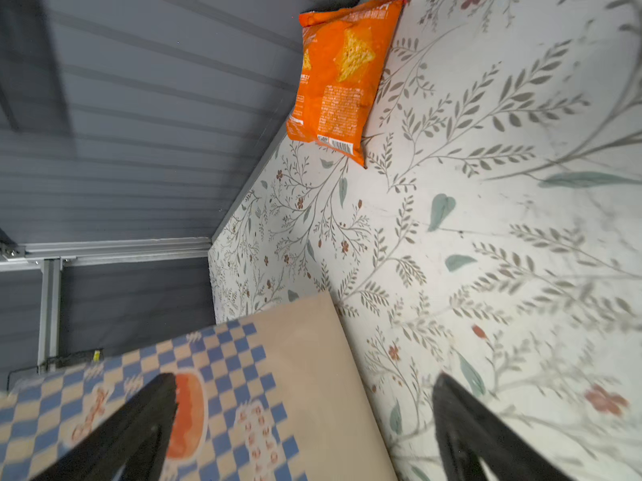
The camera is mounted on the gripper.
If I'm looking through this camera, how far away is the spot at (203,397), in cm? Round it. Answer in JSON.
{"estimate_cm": 21}
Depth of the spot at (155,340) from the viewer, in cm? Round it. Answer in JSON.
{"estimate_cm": 70}
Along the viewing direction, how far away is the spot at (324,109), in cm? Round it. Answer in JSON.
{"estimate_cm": 28}
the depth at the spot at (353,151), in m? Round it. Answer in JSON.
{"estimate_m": 0.27}
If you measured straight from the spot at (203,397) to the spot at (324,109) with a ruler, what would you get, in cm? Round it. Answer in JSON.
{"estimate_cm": 27}
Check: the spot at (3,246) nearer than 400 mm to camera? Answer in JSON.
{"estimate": false}
